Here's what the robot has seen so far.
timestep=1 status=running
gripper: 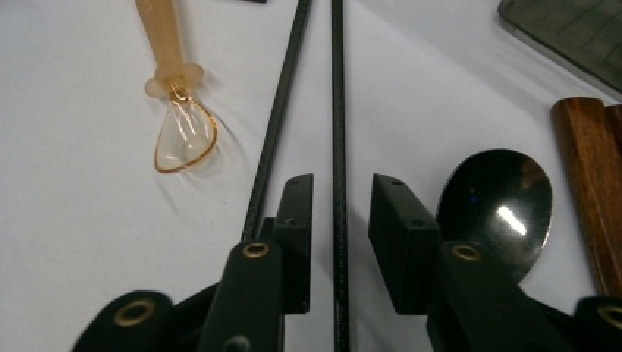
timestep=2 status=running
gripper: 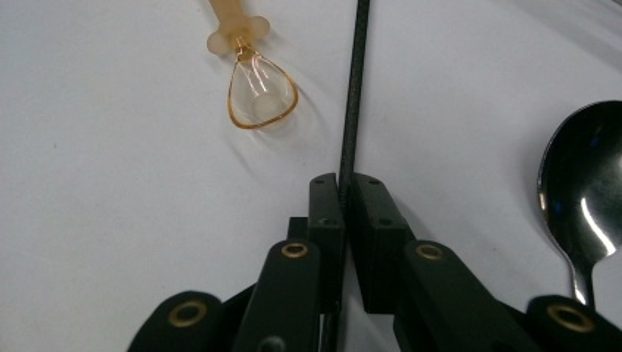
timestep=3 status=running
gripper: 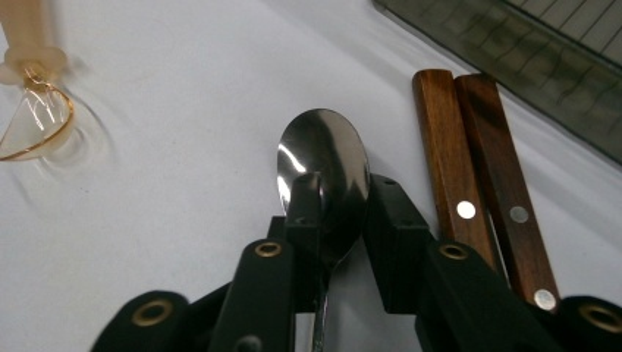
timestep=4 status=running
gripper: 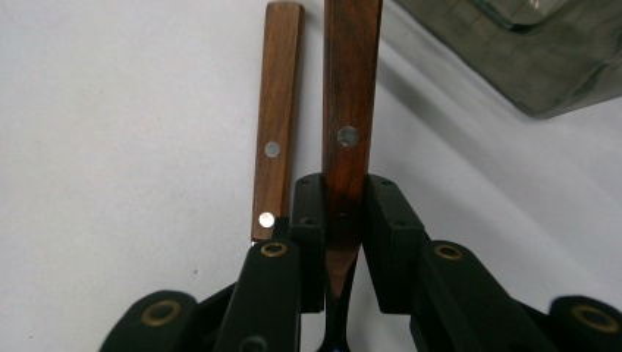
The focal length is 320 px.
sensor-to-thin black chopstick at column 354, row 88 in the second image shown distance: 12.7 centimeters
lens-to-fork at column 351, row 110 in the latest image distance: 8.3 centimeters
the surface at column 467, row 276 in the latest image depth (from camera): 6.1 centimeters
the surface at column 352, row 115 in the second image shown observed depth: 12.3 centimeters
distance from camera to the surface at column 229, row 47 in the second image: 13.2 centimeters
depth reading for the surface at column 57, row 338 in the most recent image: 13.4 centimeters
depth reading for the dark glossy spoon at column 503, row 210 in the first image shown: 10.1 centimeters
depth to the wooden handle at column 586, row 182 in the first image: 11.0 centimeters
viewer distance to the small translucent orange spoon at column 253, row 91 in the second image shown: 12.8 centimeters
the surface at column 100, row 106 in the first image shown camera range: 14.9 centimeters
